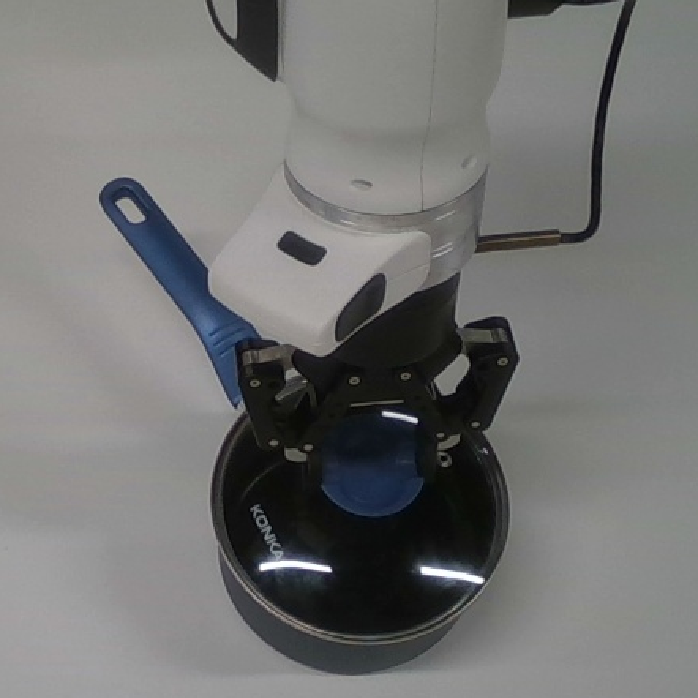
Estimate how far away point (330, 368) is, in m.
0.689
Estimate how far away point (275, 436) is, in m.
0.726
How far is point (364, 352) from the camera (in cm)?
64.6
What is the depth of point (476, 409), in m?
0.719
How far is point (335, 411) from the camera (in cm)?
70.5
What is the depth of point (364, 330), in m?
0.635
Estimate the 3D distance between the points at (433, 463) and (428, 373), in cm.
7.3
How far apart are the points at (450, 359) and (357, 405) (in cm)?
5.3
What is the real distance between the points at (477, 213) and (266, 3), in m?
0.126
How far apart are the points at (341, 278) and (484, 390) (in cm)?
16.1
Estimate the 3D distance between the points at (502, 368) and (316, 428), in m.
0.097
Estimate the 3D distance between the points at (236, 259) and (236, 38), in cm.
9.2
